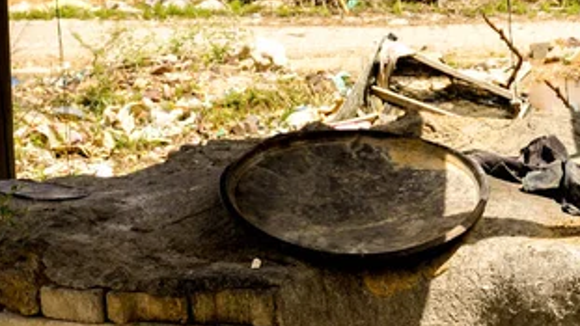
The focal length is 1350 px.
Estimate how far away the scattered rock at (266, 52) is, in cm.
995.3
